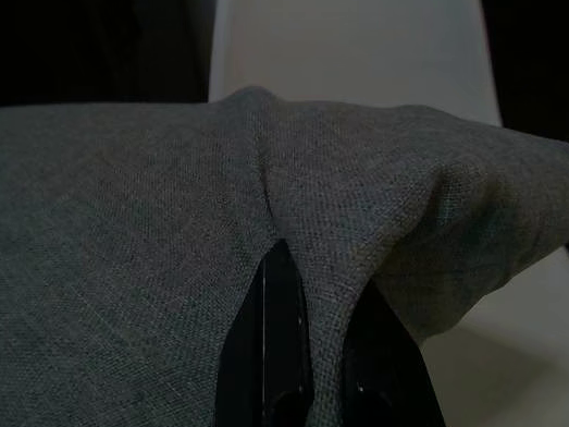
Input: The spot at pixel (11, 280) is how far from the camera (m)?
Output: 0.119 m
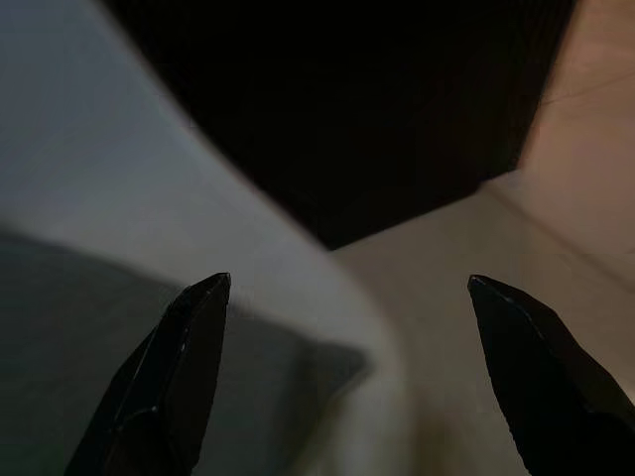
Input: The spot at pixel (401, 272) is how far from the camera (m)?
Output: 0.817 m
